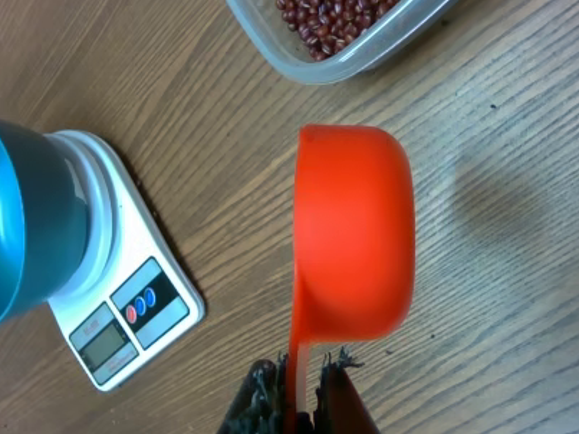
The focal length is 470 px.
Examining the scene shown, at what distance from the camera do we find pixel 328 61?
0.227 m

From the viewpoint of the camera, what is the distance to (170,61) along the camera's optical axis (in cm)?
37.9

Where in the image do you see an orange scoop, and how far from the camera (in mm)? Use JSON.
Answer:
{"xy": [354, 233], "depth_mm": 90}

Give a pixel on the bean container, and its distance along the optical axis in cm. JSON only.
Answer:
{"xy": [354, 10], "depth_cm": 25.1}

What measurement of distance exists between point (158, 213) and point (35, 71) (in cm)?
21.5

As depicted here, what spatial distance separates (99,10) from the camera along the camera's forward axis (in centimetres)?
41.8

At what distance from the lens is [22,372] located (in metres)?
0.519

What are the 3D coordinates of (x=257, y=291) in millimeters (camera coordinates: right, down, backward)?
(-23, 55, -349)

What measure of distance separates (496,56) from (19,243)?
1.359 ft

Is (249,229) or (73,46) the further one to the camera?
(73,46)

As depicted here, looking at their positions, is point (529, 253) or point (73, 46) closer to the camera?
point (529, 253)

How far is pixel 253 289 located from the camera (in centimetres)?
35.0

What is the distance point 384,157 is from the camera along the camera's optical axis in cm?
9.8

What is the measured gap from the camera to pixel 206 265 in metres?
0.373

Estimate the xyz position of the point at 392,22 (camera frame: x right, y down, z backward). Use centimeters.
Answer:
(4.7, -8.9, -21.1)

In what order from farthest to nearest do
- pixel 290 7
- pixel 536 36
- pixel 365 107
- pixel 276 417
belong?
pixel 365 107 > pixel 290 7 > pixel 536 36 > pixel 276 417

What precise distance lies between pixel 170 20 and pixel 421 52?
0.688ft

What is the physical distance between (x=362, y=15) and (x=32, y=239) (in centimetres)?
25.6

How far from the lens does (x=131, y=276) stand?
1.268 feet
